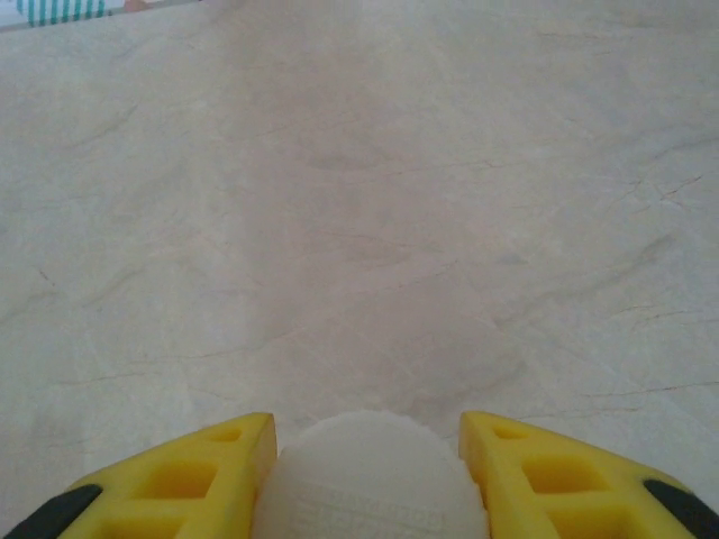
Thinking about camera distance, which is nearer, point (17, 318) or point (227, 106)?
point (17, 318)

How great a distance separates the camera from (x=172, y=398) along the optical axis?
0.727ft

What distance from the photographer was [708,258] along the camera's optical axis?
203 mm

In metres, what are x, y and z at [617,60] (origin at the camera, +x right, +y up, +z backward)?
(0.158, 0.127, -0.263)

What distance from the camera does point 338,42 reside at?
1.038ft

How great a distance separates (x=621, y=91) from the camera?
252 mm

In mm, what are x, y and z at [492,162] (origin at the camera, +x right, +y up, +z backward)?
(78, 61, -248)

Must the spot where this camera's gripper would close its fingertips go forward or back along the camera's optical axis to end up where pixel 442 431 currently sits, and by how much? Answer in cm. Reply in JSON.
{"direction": "forward", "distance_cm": 9.9}

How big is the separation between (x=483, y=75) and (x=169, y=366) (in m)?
0.25

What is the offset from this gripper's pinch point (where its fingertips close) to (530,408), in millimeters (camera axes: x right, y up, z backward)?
(75, -24, -97)

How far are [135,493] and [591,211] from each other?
0.23 m

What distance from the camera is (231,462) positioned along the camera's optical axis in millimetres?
70

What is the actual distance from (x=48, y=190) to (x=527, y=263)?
316mm

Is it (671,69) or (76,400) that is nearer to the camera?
(76,400)

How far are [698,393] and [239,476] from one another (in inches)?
7.71

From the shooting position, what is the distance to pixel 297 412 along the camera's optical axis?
0.679 ft

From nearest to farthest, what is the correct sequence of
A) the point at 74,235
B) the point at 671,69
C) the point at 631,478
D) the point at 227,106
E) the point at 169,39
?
1. the point at 631,478
2. the point at 671,69
3. the point at 74,235
4. the point at 227,106
5. the point at 169,39

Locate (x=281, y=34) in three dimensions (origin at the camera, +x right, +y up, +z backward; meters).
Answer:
(-0.055, 0.180, -0.332)

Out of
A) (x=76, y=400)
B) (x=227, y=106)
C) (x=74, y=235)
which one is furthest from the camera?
(x=227, y=106)

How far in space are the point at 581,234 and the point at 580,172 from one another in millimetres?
38

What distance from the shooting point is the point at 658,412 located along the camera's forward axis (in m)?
0.18

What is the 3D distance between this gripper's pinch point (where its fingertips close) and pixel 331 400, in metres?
0.12

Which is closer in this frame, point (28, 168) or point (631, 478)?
point (631, 478)

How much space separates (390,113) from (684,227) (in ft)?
0.56

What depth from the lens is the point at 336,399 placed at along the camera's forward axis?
206 mm

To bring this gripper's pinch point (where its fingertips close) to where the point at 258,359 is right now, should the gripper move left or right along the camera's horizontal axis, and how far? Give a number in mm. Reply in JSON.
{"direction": "left", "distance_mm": 49}

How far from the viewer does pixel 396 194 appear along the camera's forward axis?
0.821 ft
